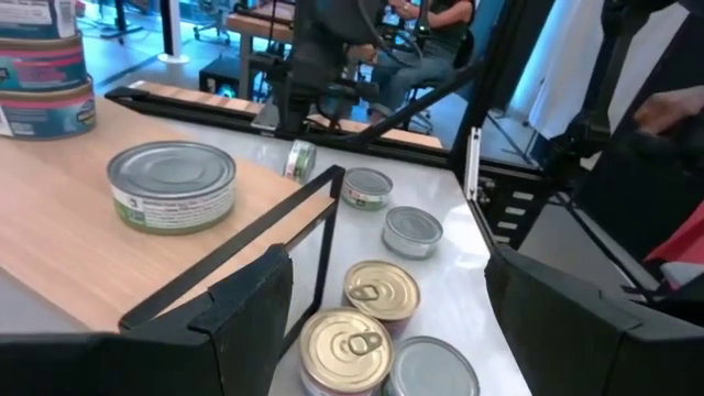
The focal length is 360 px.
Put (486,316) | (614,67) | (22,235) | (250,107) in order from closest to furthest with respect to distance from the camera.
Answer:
1. (22,235)
2. (486,316)
3. (614,67)
4. (250,107)

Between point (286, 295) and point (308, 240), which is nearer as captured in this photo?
point (286, 295)

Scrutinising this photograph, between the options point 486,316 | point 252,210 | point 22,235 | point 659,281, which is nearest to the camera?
point 22,235

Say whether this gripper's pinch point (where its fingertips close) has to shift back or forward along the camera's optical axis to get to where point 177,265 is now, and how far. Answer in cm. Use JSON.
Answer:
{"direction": "forward", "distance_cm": 11.4}

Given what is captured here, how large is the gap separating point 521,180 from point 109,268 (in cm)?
80.2

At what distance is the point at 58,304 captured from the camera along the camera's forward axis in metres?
0.186

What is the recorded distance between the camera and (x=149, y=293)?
202 millimetres

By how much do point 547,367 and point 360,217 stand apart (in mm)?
500

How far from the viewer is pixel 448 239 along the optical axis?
0.576 metres

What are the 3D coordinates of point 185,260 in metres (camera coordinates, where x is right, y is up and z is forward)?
(-0.110, -0.038, 0.230)

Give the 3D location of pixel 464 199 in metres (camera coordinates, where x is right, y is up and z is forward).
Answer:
(0.214, 0.004, 0.698)

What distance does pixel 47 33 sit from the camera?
0.286m

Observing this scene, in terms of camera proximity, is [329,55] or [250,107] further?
[250,107]

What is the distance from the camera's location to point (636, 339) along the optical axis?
5.5cm

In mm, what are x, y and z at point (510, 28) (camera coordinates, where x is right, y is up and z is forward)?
(277, 309, 629)

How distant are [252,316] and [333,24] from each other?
425mm

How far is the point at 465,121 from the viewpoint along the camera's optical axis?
738 millimetres

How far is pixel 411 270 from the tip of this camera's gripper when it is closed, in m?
0.401

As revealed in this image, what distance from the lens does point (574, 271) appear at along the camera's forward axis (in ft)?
6.894

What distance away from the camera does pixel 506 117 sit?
3859 millimetres

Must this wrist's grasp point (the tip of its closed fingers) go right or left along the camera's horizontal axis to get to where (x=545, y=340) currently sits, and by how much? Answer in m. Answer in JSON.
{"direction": "right", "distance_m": 0.031}

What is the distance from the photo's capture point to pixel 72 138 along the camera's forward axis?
330 mm

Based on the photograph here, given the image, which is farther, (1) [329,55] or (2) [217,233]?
(1) [329,55]

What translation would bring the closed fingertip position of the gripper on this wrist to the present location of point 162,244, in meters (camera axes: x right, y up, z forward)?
(-0.139, -0.010, 0.127)

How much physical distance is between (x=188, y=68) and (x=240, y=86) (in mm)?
1654

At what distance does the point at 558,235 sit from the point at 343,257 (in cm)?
237.7

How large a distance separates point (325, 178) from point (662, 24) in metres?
2.814
